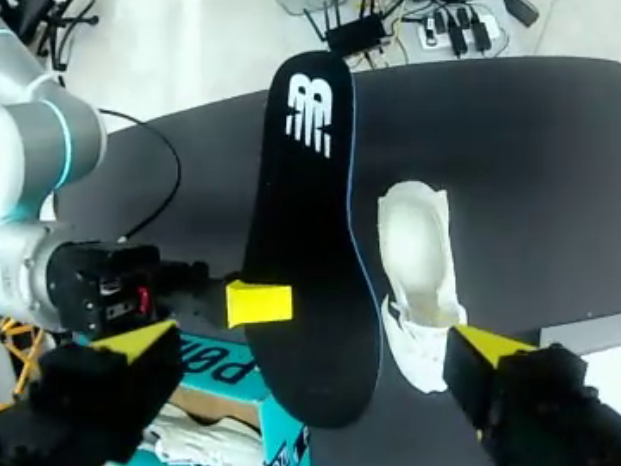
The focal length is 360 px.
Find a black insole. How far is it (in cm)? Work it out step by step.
Position in the image: (318, 358)
Edge pixels: (246, 248), (353, 236)
Size in pixels = √((353 − 246)² + (248 − 236)²) = 108 px
True size ≈ 6.9 cm
Distance = focal length × true size / size in pixels = 360 × 6.9 / 108 = 23.0 cm
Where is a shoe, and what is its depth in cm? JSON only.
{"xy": [413, 211], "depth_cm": 39.6}
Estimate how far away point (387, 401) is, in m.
0.49
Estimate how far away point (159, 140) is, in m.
0.63
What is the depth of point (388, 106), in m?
0.49
